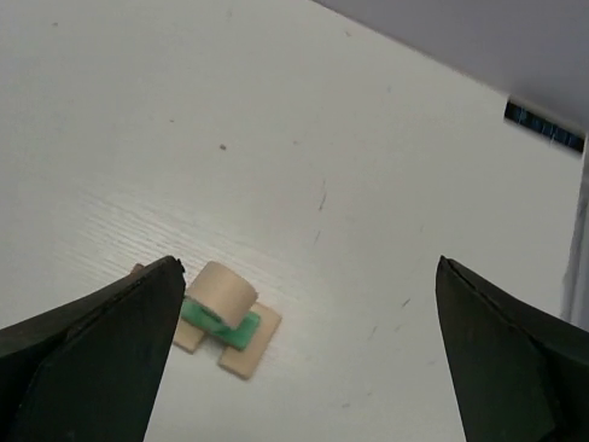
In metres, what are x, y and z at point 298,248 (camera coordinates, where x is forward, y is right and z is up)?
(0.452, 0.005, -0.026)

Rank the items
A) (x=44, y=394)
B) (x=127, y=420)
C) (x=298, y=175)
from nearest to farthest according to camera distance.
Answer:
(x=44, y=394) < (x=127, y=420) < (x=298, y=175)

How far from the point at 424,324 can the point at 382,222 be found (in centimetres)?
10.7

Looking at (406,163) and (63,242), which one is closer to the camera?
(63,242)

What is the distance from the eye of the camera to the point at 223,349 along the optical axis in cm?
41.4

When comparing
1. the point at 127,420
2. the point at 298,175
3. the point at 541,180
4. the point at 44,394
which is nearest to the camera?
the point at 44,394

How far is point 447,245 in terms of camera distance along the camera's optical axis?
47.4 centimetres

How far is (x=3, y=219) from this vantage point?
0.422 meters

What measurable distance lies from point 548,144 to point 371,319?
0.306 m

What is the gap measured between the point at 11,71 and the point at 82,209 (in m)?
0.157

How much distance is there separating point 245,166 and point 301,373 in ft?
0.665

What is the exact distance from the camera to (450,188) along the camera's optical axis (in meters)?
0.496

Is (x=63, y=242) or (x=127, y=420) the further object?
(x=63, y=242)

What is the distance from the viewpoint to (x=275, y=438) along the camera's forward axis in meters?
0.397

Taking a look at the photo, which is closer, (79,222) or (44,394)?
(44,394)

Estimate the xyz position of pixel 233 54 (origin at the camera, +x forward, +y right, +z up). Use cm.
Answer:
(50.7, -6.4, 17.7)

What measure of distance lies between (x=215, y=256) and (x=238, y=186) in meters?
0.072

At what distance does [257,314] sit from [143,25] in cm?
32.4

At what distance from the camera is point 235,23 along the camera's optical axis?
20.46 inches

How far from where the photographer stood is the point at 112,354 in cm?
10.5

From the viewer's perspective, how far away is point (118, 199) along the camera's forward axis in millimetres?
442

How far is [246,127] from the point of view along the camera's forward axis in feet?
1.585

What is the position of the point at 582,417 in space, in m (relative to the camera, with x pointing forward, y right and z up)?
(0.063, 0.040, -0.027)
